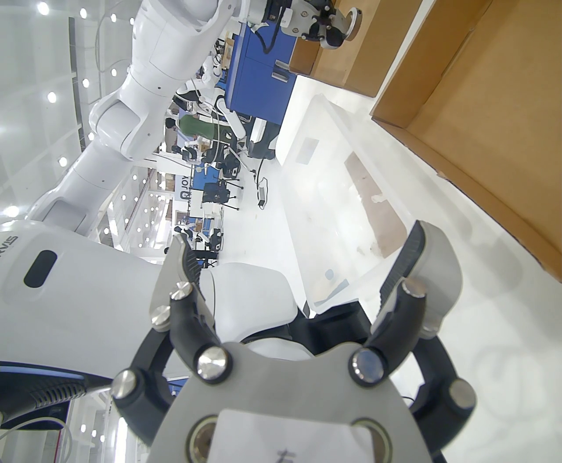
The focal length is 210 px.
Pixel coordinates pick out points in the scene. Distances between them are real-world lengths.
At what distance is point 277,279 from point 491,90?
48.4cm

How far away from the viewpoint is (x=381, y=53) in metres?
0.31

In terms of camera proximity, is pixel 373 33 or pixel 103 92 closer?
pixel 373 33

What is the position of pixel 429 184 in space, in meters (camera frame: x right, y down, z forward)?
(0.177, -0.047, 0.264)

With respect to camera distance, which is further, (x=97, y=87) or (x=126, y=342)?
(x=97, y=87)

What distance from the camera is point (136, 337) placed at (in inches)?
12.59

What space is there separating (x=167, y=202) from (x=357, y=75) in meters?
5.96

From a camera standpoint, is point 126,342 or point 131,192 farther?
point 131,192

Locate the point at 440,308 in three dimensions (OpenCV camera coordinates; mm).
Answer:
(54, 31, 74)

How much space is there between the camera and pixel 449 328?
0.23 meters

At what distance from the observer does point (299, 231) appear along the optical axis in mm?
376

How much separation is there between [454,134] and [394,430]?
11.49 inches

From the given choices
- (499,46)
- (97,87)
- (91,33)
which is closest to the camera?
(499,46)

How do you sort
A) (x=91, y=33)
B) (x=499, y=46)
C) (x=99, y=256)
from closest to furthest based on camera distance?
(x=499, y=46), (x=99, y=256), (x=91, y=33)

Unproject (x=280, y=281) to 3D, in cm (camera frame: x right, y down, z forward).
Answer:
(-2.0, 14.8, 52.3)

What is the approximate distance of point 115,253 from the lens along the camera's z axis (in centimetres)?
38.0

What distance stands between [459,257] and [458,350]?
10.0 centimetres

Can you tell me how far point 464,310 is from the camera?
8.53 inches

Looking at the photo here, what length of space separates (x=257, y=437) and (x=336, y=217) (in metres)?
0.39

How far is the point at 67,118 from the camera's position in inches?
151.74

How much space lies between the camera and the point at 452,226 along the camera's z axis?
0.780ft

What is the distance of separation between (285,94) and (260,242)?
72.72 inches

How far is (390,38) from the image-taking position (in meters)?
0.30
